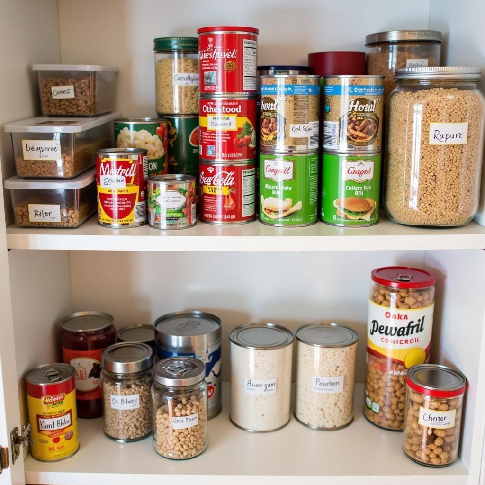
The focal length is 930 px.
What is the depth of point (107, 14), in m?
1.350
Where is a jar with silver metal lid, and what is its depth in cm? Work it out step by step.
Pixel: (261, 376)
Edge pixels: (260, 431), (262, 323)
Span in the image = sqrt((262 - 260)**2 + (431 - 323)**2) = 108 px
True span ~ 15.3 cm
Distance = focal length * true span / span in the image = 930 * 15.3 / 108 = 131.8 cm
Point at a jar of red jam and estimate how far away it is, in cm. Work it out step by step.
Pixel: (86, 356)
Edge pixels: (85, 311), (87, 417)
Span in the image = sqrt((87 - 85)**2 + (417 - 311)**2) = 106 px
True span ~ 15.4 cm
Distance = focal length * true span / span in the image = 930 * 15.4 / 106 = 135.1 cm
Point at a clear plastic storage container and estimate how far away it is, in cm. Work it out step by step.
Pixel: (59, 144)
Edge pixels: (13, 153), (112, 135)
Span in the image = sqrt((112 - 13)**2 + (153 - 135)**2) = 101 px
True span ~ 13.1 cm
Distance = focal length * true span / span in the image = 930 * 13.1 / 101 = 120.6 cm
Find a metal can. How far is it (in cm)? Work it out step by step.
Pixel: (194, 345)
Edge pixels: (174, 312), (221, 408)
Span in the image = sqrt((221 - 174)**2 + (408 - 312)**2) = 107 px
True span ~ 15.4 cm
Distance = focal length * true span / span in the image = 930 * 15.4 / 107 = 133.9 cm
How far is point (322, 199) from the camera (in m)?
1.242
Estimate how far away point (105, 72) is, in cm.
132.6
